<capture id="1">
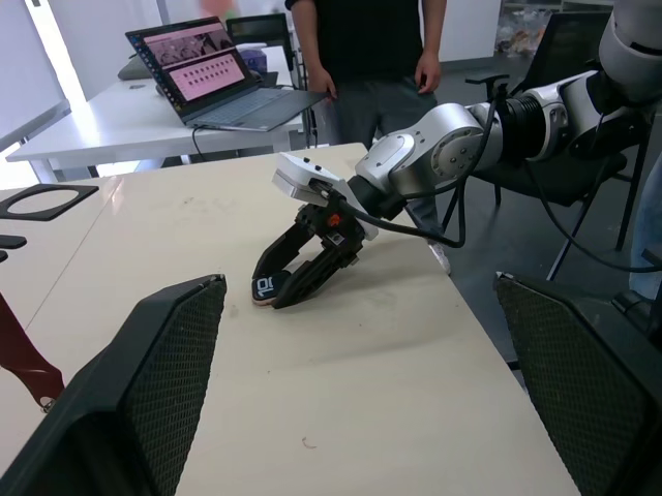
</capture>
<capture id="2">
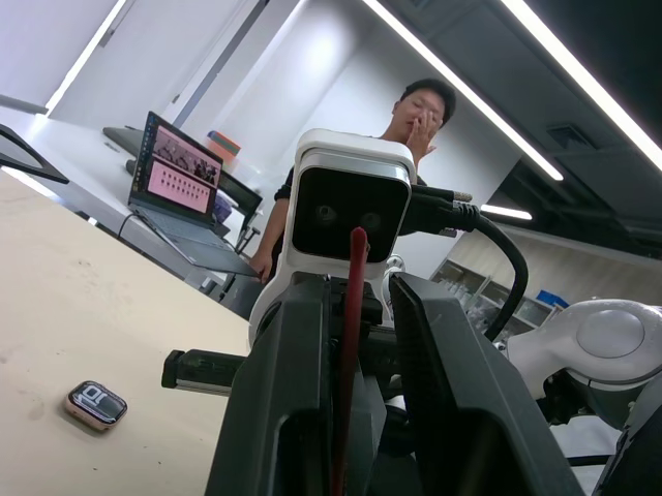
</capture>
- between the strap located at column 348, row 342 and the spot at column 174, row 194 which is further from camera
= spot at column 174, row 194
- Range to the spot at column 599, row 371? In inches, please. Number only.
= 10.3
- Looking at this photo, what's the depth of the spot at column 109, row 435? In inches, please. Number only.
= 11.9
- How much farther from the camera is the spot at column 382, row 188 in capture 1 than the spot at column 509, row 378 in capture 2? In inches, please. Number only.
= 12.7
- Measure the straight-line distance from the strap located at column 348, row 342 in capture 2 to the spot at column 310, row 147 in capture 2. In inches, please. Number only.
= 3.4
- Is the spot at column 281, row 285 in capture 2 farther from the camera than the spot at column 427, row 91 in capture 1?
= No.
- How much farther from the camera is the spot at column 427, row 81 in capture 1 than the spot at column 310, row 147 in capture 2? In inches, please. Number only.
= 37.3
